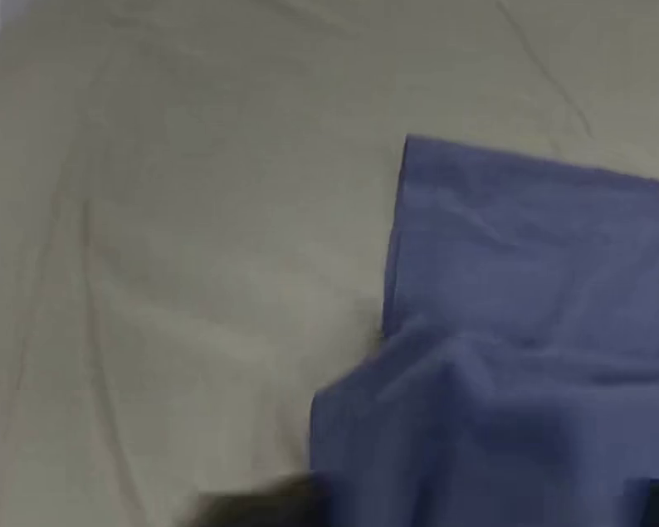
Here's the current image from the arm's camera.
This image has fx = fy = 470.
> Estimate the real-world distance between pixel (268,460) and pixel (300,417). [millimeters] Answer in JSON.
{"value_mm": 25}
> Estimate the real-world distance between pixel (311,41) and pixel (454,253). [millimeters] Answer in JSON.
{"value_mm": 283}
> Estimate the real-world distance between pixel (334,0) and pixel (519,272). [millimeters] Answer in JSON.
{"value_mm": 410}
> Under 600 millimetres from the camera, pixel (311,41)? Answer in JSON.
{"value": true}
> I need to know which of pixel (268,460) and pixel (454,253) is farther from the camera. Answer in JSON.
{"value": "pixel (454,253)"}
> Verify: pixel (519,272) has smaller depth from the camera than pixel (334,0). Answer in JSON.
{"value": true}
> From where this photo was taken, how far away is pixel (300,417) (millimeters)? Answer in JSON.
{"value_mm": 209}
